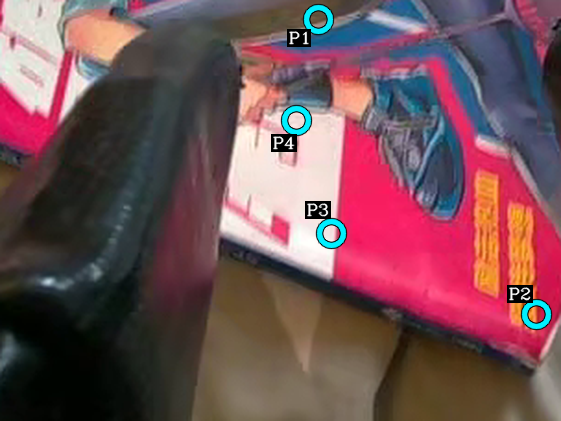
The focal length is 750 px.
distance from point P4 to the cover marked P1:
0.031 m
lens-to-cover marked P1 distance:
0.193 m
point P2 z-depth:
0.160 m
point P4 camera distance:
0.182 m
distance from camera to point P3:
0.171 m
